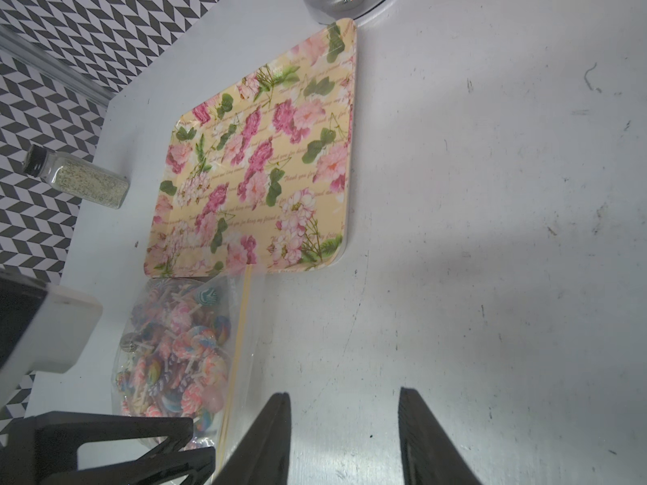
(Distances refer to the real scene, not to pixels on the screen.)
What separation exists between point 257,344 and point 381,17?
285mm

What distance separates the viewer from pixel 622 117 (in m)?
0.14

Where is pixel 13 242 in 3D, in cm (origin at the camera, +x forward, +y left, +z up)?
(54.5, 63.1, -0.1)

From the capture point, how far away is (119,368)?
27.4 cm

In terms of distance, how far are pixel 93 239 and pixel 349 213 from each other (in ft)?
1.76

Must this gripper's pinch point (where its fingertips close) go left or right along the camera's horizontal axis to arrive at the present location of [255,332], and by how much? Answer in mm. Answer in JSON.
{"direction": "left", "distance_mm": 62}

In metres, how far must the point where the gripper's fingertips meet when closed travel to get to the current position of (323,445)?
0.11

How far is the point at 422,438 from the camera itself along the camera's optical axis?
68 millimetres

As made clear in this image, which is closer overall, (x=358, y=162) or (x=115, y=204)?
(x=358, y=162)

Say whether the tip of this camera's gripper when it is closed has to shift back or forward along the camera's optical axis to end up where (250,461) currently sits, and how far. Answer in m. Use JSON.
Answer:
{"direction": "back", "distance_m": 0.031}

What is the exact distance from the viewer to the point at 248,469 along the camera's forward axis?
0.06 metres

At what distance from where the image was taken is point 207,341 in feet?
0.81

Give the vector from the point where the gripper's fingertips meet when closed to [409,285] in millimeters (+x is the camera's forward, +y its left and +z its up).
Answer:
(79, -50, 29)

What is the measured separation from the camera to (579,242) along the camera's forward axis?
133mm

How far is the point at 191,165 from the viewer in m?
0.36

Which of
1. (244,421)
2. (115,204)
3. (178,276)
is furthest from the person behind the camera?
(115,204)

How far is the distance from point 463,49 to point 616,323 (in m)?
0.18

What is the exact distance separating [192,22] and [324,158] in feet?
1.56

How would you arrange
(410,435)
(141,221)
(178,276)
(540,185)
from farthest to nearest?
(141,221), (178,276), (540,185), (410,435)

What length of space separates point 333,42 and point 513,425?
0.29m

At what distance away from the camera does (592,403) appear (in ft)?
0.38

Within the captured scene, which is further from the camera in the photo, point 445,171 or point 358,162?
point 358,162

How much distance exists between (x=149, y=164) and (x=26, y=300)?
0.40 m

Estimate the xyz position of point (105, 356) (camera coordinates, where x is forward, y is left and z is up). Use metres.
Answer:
(0.362, 0.298, -0.146)

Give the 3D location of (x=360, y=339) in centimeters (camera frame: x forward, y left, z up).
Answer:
(17.9, -2.5, -6.0)

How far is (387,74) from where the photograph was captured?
22.4 cm

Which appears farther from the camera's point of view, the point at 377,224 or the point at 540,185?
the point at 377,224
